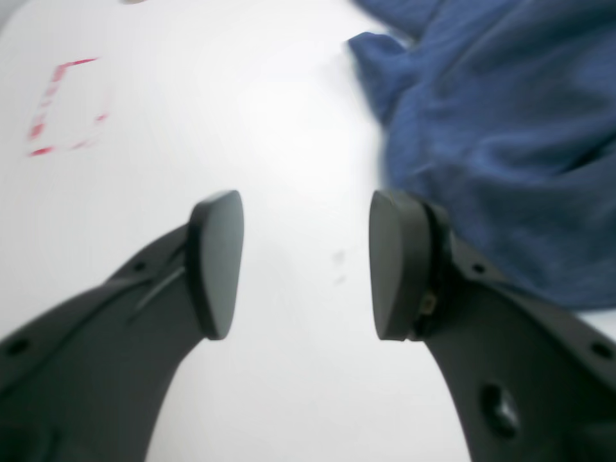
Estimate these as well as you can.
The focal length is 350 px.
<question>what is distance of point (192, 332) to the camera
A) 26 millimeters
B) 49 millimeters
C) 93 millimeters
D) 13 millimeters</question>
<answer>C</answer>
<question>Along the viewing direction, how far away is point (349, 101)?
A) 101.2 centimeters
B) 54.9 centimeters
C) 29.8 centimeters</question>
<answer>C</answer>
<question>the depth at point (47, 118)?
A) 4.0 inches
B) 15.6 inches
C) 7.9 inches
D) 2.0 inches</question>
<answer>B</answer>
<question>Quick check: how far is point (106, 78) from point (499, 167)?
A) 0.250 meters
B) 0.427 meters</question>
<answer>B</answer>
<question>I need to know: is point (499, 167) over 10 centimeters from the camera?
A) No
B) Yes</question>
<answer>B</answer>
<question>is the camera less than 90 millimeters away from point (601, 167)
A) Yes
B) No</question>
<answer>B</answer>
